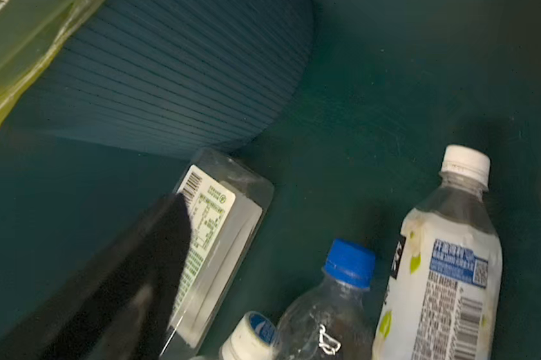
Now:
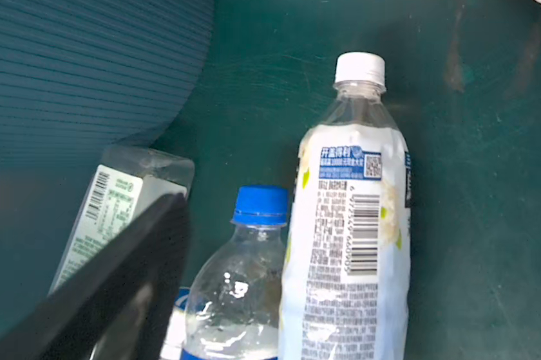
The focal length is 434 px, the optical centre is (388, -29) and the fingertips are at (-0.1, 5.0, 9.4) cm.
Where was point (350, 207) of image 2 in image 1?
[457, 309]
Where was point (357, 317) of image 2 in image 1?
out of view
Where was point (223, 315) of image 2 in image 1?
out of view
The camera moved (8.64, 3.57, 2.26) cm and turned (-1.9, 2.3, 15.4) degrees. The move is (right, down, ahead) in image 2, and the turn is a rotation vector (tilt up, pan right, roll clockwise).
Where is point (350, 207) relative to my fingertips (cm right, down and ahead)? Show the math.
In image 1: (457, 309)
Lens distortion: small
With the camera's turn undone = (457, 309) rotated by (1.9, -2.3, -15.4) degrees = (520, 257)
Disparity in x = 520 - 350 = 170 px
Pixels from centre = 520 - 388 = 132 px
Depth = (focal length * move right - pixels from centre * move ahead) / disparity = (434 * 8.64 - 132 * 2.26) / 170 = (3749.76 - 298.32) / 170 = 3451.44 / 170 = 20.3 cm
Right of the camera: about -1.8 cm
Down from the camera: about 10.4 cm
From the fingertips = (right, down, depth) - fingertips = (-1.8, 10.4, 20.3) - (-0.1, 5.0, 9.4) = (-1.7, 5.4, 10.9) cm
Is that point where the fingertips would close? no
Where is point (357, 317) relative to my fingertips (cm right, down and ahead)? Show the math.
In image 1: out of view, so can't triangulate
Estimated depth: about 18.9 cm
Right of the camera: about -1.3 cm
Down from the camera: about 14.2 cm
From the fingertips = (right, down, depth) - fingertips = (-1.3, 14.2, 18.9) - (-0.1, 5.0, 9.4) = (-1.2, 9.2, 9.5) cm
Is that point where the fingertips would close? no
